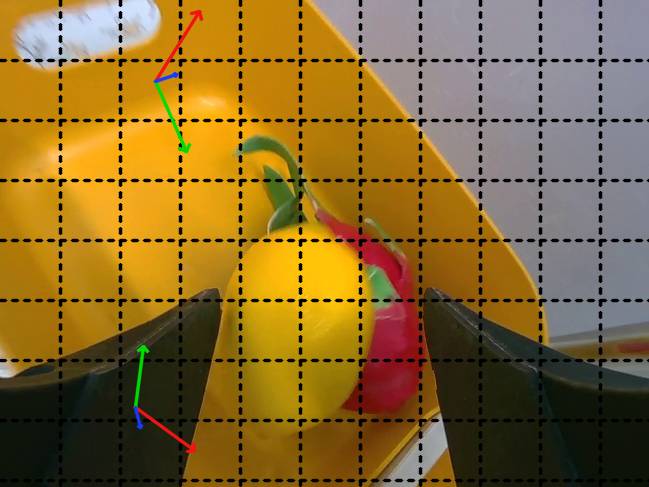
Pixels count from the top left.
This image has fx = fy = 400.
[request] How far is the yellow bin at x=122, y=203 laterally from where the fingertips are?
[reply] left by 14.0 cm
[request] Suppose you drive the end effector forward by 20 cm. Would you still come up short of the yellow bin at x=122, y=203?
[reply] no
